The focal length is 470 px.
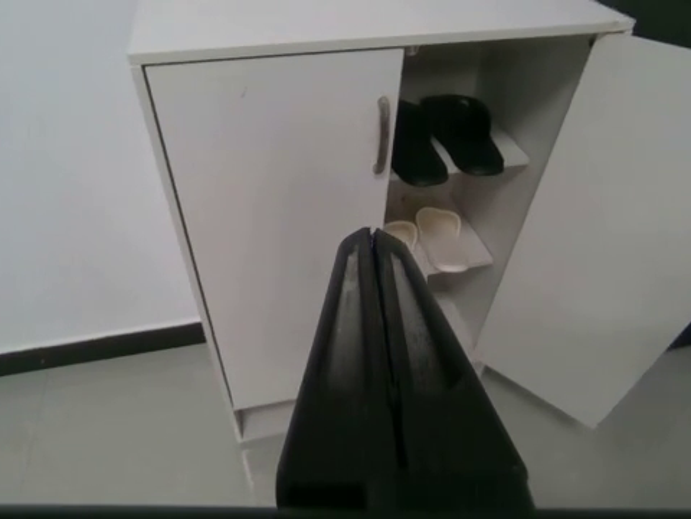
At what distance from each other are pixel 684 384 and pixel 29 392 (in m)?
1.496

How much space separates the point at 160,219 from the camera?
2.782ft

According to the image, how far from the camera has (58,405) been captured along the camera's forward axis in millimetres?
978

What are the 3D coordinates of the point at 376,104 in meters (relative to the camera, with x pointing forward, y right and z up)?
(0.491, 0.031, 0.160)

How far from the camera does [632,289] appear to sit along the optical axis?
2.159 ft

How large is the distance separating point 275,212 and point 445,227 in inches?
16.73

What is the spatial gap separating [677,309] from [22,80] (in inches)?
37.10

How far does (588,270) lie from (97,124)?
75.8 centimetres

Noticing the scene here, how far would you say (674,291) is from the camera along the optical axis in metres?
0.624

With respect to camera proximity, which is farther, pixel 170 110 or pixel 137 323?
pixel 137 323

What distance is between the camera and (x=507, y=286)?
793 mm

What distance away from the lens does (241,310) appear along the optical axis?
2.135 feet

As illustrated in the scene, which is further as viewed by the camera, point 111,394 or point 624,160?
point 111,394

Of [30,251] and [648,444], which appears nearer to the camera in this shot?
[30,251]

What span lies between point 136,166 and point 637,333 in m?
0.811

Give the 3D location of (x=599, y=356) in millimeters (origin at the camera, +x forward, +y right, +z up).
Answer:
(751, 400, -153)

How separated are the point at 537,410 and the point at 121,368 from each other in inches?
36.96

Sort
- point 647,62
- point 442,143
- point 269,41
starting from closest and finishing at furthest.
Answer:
point 269,41 < point 647,62 < point 442,143

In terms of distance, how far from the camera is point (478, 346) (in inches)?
36.28

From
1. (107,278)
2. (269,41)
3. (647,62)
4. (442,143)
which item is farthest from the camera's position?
(107,278)

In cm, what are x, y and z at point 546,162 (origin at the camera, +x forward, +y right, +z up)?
(66.5, 27.9, 13.5)

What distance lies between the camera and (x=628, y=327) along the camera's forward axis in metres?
0.694

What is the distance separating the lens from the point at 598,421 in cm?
82.0
